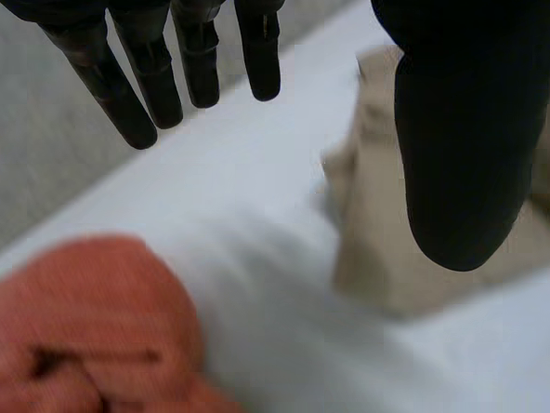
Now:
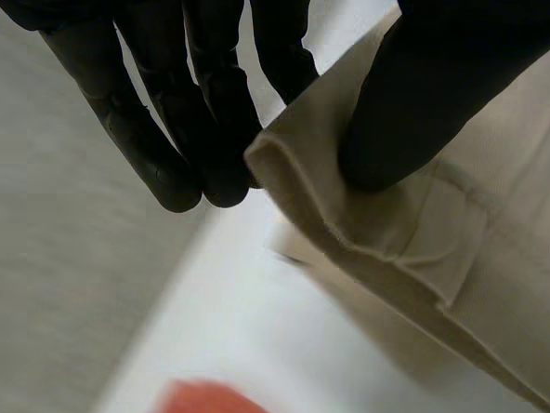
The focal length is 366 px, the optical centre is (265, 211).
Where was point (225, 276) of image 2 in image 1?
[196, 162]
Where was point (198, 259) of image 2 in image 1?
[174, 140]
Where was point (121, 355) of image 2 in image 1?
[50, 208]
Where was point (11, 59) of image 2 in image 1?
out of view
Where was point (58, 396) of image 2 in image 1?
out of view
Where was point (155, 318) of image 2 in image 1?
[103, 184]
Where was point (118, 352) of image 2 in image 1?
[48, 203]
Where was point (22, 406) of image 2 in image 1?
out of view
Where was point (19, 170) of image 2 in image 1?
out of view
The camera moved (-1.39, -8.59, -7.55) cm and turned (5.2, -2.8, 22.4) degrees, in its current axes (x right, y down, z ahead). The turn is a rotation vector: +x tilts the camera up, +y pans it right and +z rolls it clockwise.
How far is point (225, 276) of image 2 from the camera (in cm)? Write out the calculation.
Match in image 1: (196, 162)
Lens distortion: small
Corrected for the turn = (196, 162) rotated by (-5.2, 2.8, -22.4) degrees = (207, 221)
Disparity in y = 221 - 276 = -55 px
Pixels from centre = 221 - 211 = 10 px
Depth = (focal length * move down - pixels from centre * move ahead) / disparity = (366 * (-8.59) - 10 * (-7.55)) / (-55) = (-3143.94 - (-75.5)) / (-55) = -3068.44 / (-55) = 55.8 cm
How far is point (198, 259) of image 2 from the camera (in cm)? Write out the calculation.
Match in image 1: (174, 140)
Lens distortion: small
Corrected for the turn = (174, 140) rotated by (-5.2, 2.8, -22.4) degrees = (180, 209)
Disparity in y = 209 - 259 = -50 px
Pixels from centre = 209 - 211 = -2 px
Depth = (focal length * move down - pixels from centre * move ahead) / disparity = (366 * (-8.59) - (-2) * (-7.55)) / (-50) = (-3143.94 - 15.1) / (-50) = -3159.04 / (-50) = 63.2 cm
